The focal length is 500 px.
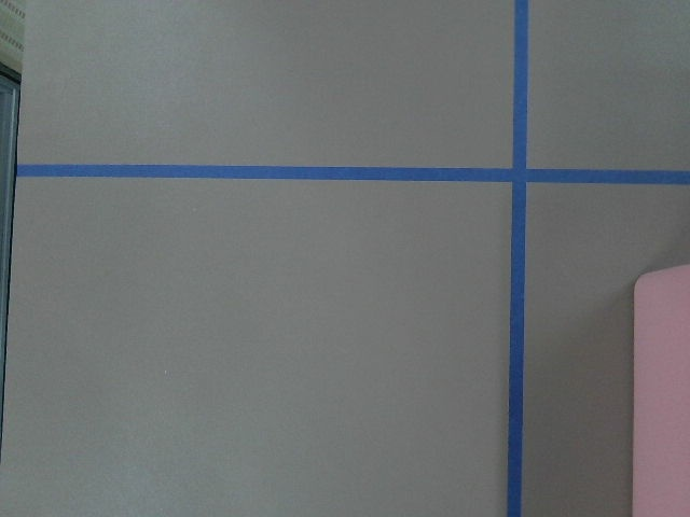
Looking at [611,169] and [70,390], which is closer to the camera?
[611,169]

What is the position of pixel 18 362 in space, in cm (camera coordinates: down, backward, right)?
(7.9, -39.1, -25.6)

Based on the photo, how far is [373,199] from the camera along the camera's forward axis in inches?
14.81

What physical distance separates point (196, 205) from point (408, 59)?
0.641 feet

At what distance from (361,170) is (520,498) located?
26.4 centimetres

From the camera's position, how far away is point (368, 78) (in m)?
0.380

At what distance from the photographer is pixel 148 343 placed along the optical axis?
0.384 m

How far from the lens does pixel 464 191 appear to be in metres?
0.371

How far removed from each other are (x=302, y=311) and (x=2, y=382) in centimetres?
25.1

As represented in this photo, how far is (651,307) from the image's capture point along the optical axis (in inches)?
12.87

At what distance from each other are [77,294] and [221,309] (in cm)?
11.6

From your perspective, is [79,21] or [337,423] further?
[79,21]

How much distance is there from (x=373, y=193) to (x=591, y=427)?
23.0 cm

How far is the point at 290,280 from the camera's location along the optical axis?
1.241 ft

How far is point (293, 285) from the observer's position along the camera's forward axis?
0.378m

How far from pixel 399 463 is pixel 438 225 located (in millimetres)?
177

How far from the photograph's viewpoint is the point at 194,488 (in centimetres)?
37.6

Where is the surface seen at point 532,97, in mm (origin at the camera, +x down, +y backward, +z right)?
(-121, -370, 138)

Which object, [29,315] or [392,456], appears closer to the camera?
[392,456]

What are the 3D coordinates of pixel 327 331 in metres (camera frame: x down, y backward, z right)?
(0.052, -0.374, -0.014)

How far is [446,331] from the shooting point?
0.367 m
